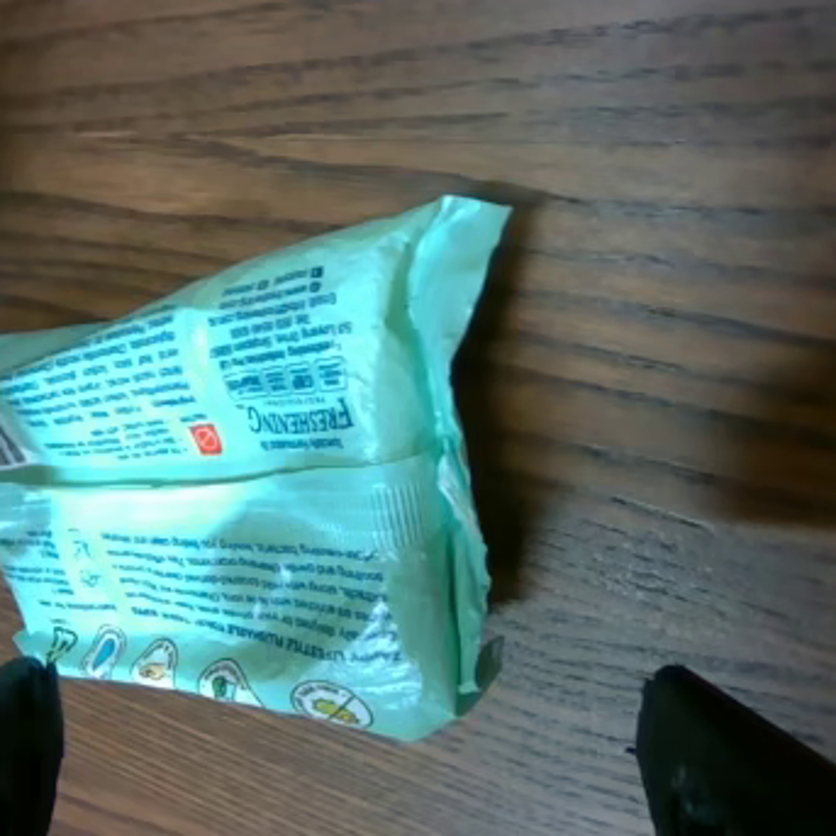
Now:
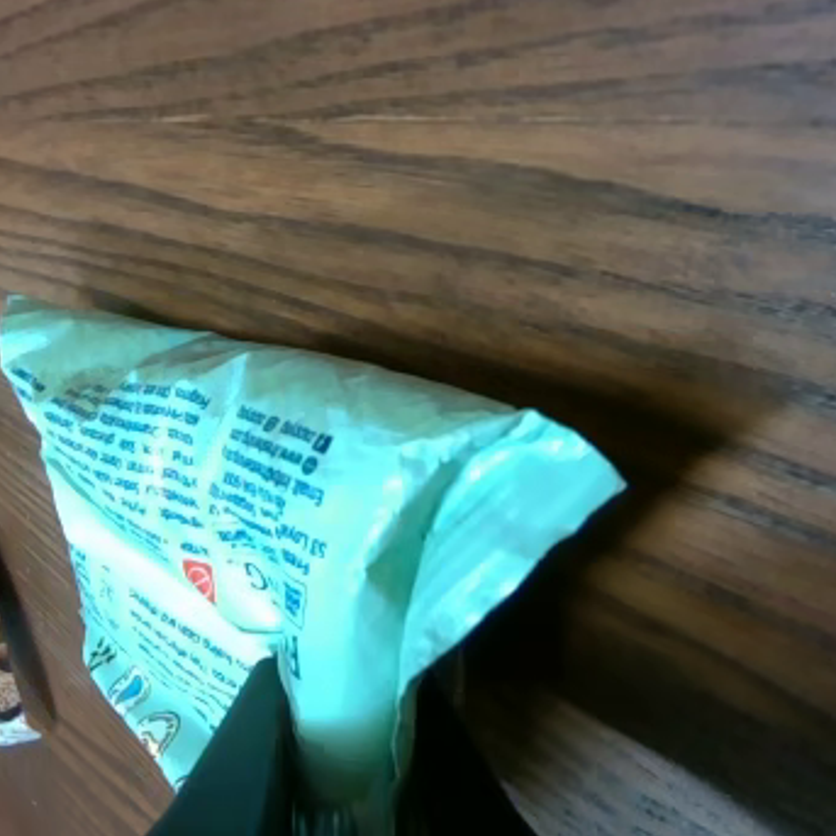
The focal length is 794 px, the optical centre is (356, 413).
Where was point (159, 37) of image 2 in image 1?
[75, 64]
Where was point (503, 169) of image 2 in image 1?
[419, 174]
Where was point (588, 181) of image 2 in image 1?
[485, 181]
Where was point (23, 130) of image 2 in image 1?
out of view
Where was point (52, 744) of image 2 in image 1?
out of view
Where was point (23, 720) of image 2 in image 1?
out of view
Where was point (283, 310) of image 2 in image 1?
hidden
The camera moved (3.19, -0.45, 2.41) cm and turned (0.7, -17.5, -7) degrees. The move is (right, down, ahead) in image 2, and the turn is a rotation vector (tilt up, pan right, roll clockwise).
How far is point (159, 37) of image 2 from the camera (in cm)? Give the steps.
Match in image 1: (75, 64)
Lens distortion: small
Without the rotation = (75, 64) rotated by (-0.7, 17.5, 7) degrees = (369, 77)
Parallax in x = 369 − 159 = 210 px
Pixels from centre = 369 − 356 = 13 px
Depth = (focal length × move right − pixels from centre × move ahead) ÷ parallax = (794 × 3.19 − 13 × 2.41) ÷ 210 = (2532.86 − 31.33) ÷ 210 = 2501.53 ÷ 210 = 11.9 cm
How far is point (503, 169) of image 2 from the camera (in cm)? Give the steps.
Match in image 1: (419, 174)
Lens distortion: small
Without the rotation = (419, 174) rotated by (-0.7, 17.5, 7) degrees = (708, 191)
Parallax in x = 708 − 503 = 205 px
Pixels from centre = 708 − 356 = 352 px
Depth = (focal length × move right − pixels from centre × move ahead) ÷ parallax = (794 × 3.19 − 352 × 2.41) ÷ 205 = (2532.86 − 848.32) ÷ 205 = 1684.54 ÷ 205 = 8.2 cm
